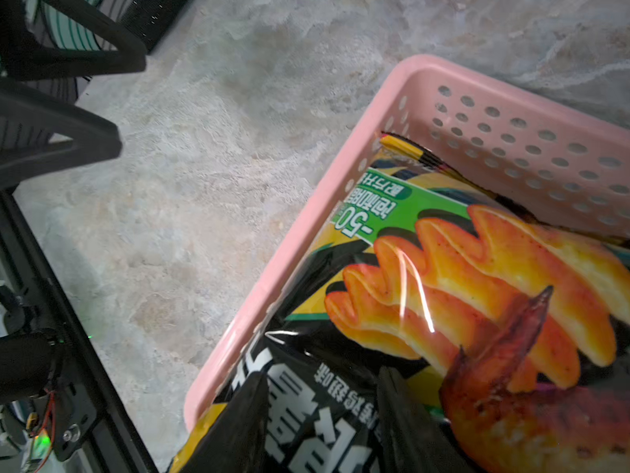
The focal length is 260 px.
Looking through the camera, point (386,351) is about 96 mm away.
The real-world distance between point (386,351) and point (471,48) is approximately 244 mm.
The distance from the camera to point (403,233) comes out to 110 mm.
The distance between the lens and point (471,48) is 217 mm.
Seen from the camera, point (245,185) lies at a depth of 270 mm.
Along the camera's viewing axis, point (226,243) is 269 mm out.
Comparing how far point (334,264) and point (345,412) are from the camera, the nearer is point (345,412).
The direct distance between point (226,243) and point (345,412) works out to 210 mm.
